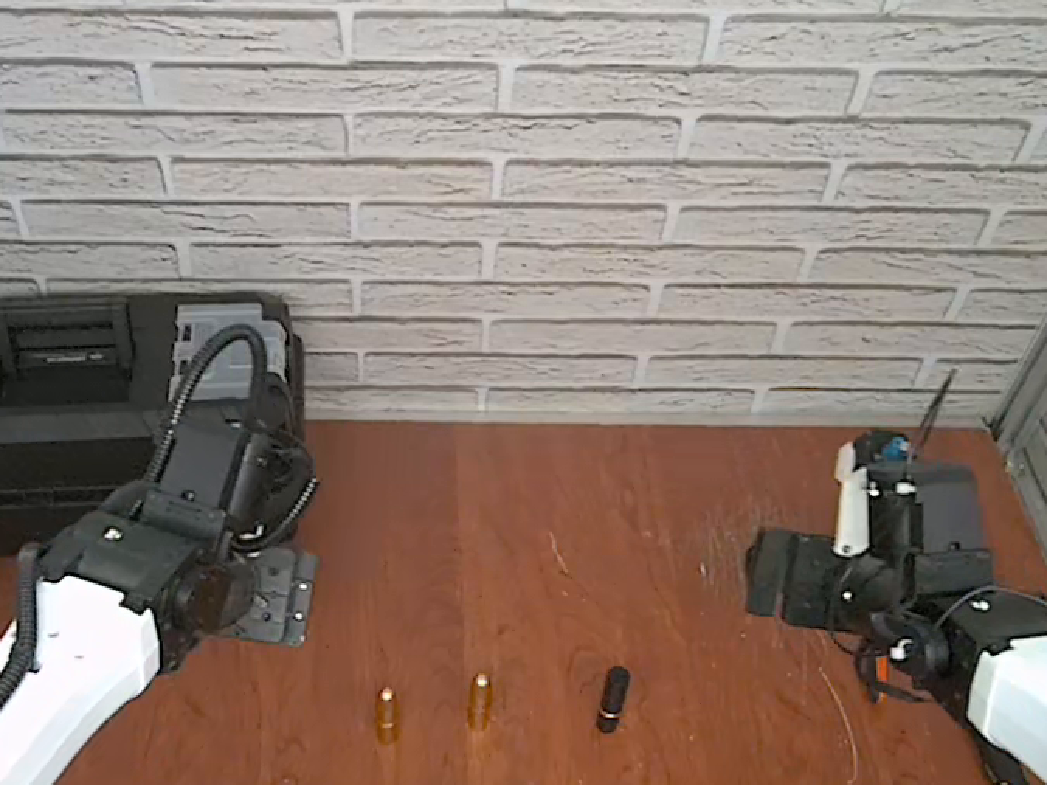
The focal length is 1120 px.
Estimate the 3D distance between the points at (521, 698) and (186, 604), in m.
0.494
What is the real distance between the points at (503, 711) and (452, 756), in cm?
6.6
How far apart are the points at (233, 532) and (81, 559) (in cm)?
10.6
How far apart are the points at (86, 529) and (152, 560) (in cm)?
4.4
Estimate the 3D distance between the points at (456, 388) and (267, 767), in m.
0.477
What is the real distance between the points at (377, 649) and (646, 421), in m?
0.424
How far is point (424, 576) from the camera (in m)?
1.098
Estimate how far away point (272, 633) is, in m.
0.758
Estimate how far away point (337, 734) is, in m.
0.991
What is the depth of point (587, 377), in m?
1.235
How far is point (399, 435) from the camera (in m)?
1.243
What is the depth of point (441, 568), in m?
1.096
